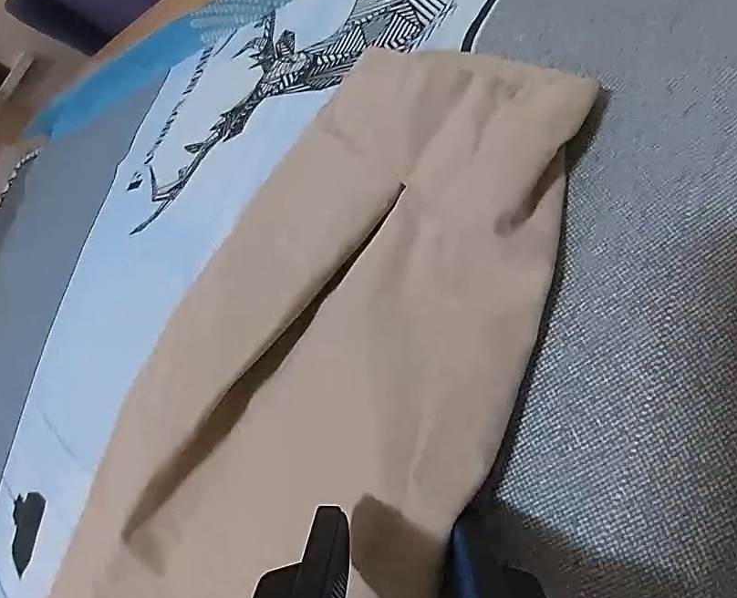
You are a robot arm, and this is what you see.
**Question:** I need to know which of point x=463, y=479 and point x=96, y=321 is farther from the camera.
**Answer:** point x=96, y=321

**Question:** Report the point-to-point distance between point x=463, y=479 and point x=255, y=290. In inches, please.
**Answer:** 3.8

**Question:** For point x=255, y=290 and point x=223, y=543, which is farther from the camera?
**Answer:** point x=255, y=290

**Question:** Distance, point x=96, y=321 to point x=395, y=226? In inches, please.
**Answer:** 7.8

**Question:** Okay, point x=594, y=444 versus point x=80, y=297: which one's closer to the camera?
**Answer:** point x=594, y=444

